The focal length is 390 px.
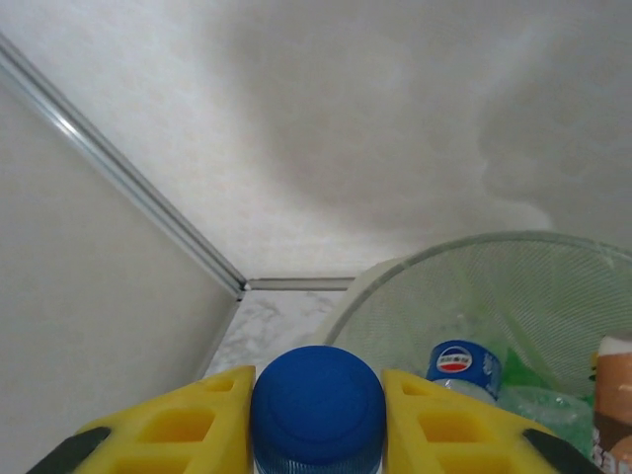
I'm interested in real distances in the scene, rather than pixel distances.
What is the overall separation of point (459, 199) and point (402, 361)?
250 mm

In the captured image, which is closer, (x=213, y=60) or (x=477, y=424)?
(x=477, y=424)

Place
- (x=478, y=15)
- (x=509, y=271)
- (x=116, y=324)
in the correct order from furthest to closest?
(x=116, y=324)
(x=478, y=15)
(x=509, y=271)

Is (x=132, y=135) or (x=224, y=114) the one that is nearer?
(x=224, y=114)

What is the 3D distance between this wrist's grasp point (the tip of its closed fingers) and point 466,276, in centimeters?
27.1

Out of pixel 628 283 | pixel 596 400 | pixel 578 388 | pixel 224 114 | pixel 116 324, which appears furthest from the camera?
pixel 116 324

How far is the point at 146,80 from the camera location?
0.533m

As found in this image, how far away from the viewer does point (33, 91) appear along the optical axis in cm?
60.9

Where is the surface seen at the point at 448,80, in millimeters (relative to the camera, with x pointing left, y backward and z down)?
(-135, -393, -162)

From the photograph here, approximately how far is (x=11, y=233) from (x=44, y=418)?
0.964 ft

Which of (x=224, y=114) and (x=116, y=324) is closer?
(x=224, y=114)

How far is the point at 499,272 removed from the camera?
12.61 inches

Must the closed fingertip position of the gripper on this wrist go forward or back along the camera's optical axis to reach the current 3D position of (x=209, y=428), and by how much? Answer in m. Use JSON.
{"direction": "back", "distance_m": 0.028}

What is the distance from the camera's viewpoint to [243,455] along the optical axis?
0.069 meters

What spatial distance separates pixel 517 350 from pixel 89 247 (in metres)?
0.681

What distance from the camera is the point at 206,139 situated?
0.588 metres

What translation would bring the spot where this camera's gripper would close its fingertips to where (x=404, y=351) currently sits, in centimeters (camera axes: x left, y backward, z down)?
(-8.2, -27.0, 6.8)

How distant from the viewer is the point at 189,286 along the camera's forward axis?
85.6cm

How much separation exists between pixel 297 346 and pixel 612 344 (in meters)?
0.546

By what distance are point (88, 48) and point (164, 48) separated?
132mm

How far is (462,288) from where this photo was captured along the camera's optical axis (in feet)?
1.116

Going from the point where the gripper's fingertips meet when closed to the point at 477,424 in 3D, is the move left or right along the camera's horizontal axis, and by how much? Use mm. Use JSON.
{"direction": "right", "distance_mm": 28}

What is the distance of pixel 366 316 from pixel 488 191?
0.865 feet

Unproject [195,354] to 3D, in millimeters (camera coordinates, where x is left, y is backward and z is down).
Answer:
(265, -850, 250)

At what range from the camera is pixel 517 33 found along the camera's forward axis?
0.339 meters

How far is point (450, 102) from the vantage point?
411 mm

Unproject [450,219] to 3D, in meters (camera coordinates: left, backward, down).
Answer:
(-0.191, -0.550, -0.029)
